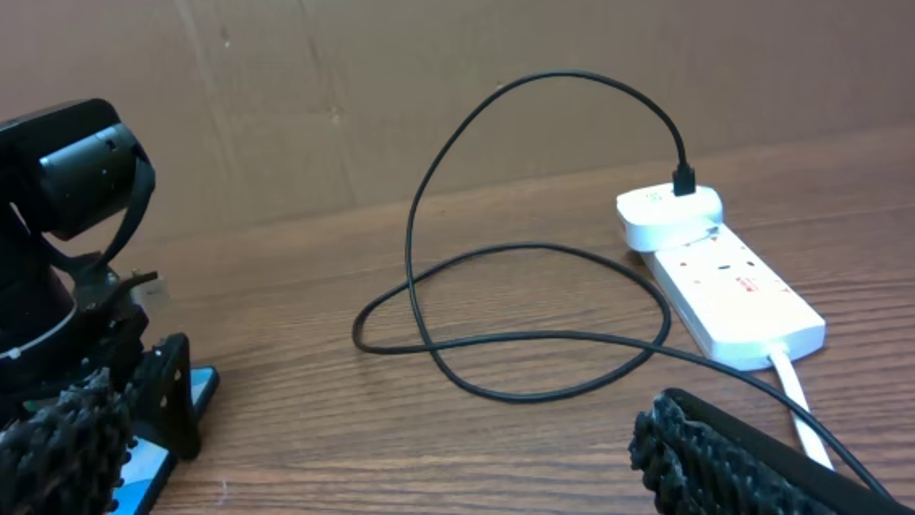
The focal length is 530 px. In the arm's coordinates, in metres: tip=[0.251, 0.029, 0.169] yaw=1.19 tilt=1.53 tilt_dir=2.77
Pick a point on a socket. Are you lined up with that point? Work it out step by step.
Socket: pixel (727, 290)
Spot straight below the gripper: below the picture
Gap right in the picture: about 0.176 m
Gap up in the picture: about 0.208 m
Picture right, in the arm's axes = (cos(yaw), sin(yaw)) = (cos(1.19), sin(1.19)) = (0.372, 0.928)
Picture up, in the arm's axes = (-sin(yaw), cos(yaw)) = (-0.928, 0.372)
Move = gap right * picture right + gap up * picture up = 0.176 * (0.372, 0.928) + 0.208 * (-0.928, 0.372) = (-0.128, 0.241) m
Target = tip + move = (0.251, 0.029) + (-0.128, 0.241) = (0.123, 0.270) m
Distance to move = sqrt((-0.128)^2 + 0.241^2) = 0.273 m
Lined up (within 0.02 m)? 0.273 >= 0.02, so no
